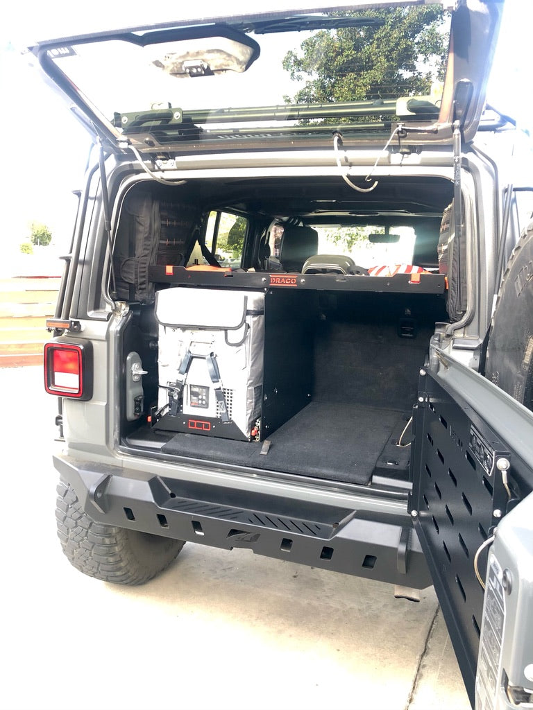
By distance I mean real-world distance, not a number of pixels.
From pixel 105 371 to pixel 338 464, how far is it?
3.70 ft

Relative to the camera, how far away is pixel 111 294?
2.69m

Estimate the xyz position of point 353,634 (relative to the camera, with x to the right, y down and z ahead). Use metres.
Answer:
(0.41, 1.31, 2.63)

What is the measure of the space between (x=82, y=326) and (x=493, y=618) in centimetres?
216

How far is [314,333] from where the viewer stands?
12.6 feet

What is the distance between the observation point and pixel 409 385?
3723mm

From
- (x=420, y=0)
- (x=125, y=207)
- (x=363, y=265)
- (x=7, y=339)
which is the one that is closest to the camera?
(x=420, y=0)

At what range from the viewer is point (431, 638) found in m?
2.62

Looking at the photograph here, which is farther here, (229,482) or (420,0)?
(229,482)

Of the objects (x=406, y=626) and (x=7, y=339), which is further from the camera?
(x=7, y=339)

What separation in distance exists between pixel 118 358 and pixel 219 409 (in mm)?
541

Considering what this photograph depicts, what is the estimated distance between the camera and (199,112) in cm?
234

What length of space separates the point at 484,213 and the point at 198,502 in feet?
5.25

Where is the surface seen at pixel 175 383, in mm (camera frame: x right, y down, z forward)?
(-447, 138, 2762)

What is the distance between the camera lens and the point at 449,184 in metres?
3.26

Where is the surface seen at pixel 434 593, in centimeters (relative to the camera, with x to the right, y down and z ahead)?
(90, 128, 303)

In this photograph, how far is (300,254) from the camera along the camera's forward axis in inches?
170

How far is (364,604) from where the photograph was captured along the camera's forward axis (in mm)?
2895

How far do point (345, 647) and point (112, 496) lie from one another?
124 centimetres

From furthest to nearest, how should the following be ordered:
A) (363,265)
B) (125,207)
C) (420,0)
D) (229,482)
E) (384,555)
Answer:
1. (363,265)
2. (125,207)
3. (229,482)
4. (384,555)
5. (420,0)

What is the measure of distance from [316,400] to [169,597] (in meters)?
1.57

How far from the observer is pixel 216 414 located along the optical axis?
2760 mm
